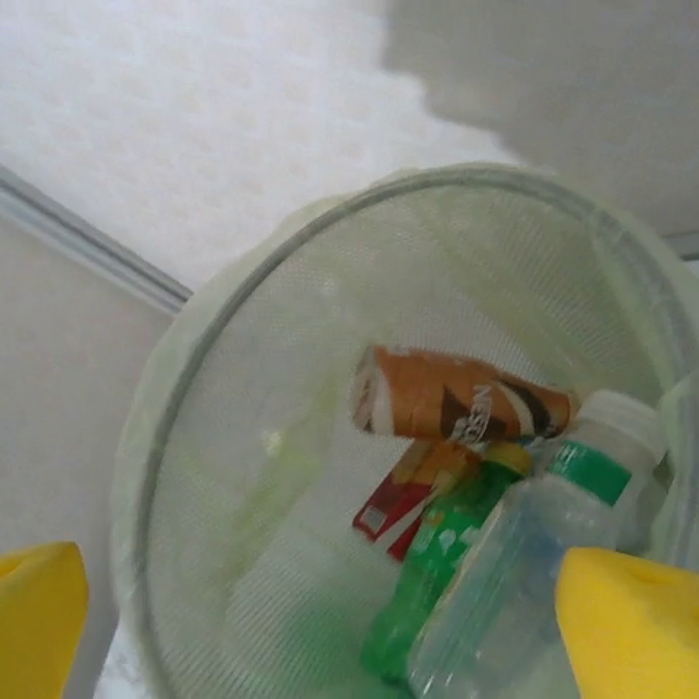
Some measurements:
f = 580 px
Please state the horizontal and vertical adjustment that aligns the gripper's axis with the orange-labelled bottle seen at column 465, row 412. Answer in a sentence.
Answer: The sideways and vertical offset from the gripper's axis to the orange-labelled bottle seen at column 465, row 412 is 8.5 cm right and 10.4 cm down.
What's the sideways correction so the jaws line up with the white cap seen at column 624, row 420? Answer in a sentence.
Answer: The lateral move that lines the hand up with the white cap seen at column 624, row 420 is 13.9 cm right.
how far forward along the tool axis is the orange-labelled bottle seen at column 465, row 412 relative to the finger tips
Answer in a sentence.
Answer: The gripper's remaining advance to be level with the orange-labelled bottle seen at column 465, row 412 is 23.0 cm.
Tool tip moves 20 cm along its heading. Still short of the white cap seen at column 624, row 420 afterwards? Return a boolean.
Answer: false
